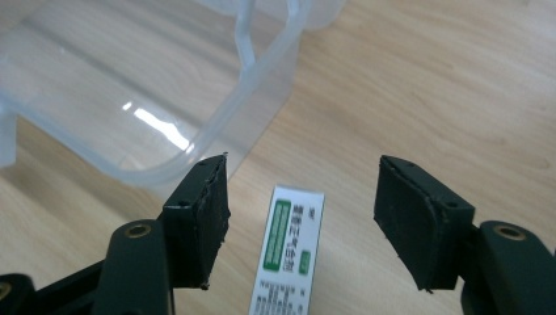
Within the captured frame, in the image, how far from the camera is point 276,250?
14.0cm

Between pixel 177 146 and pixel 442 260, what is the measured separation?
0.238 metres

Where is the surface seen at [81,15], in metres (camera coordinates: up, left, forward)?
(0.164, 0.226, 0.326)

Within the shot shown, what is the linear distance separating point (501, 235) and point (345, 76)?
0.852 feet

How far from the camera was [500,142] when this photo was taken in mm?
276

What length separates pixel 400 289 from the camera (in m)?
0.222

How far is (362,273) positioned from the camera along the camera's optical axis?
22.6cm

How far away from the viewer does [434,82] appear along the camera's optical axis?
0.302 m

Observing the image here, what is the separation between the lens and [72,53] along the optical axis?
0.304m

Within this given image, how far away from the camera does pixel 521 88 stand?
301 millimetres

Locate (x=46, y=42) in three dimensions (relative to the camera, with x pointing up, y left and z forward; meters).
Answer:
(0.125, 0.252, 0.309)

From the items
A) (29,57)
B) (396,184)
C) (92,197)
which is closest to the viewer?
(396,184)

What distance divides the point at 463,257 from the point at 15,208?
31.5 cm

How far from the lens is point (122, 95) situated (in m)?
0.285

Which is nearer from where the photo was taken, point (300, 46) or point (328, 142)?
point (328, 142)

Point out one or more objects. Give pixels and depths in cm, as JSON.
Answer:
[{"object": "carton", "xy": [289, 250], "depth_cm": 14.0}]

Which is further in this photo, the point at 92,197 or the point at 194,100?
the point at 194,100

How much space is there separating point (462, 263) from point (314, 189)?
0.182m
